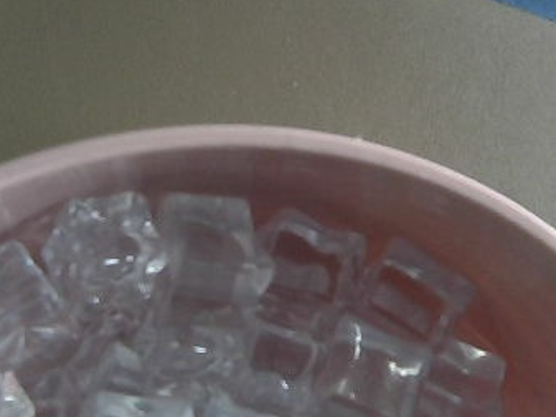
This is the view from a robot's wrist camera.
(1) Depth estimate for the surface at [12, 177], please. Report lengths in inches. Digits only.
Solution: 4.7
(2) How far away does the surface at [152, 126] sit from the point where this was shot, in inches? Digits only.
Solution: 8.6
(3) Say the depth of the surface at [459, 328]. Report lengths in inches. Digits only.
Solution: 7.3
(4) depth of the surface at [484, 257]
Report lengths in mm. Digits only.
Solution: 158
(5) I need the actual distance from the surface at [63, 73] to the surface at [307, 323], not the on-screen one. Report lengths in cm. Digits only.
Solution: 9.9
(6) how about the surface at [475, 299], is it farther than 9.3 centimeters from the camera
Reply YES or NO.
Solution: YES.
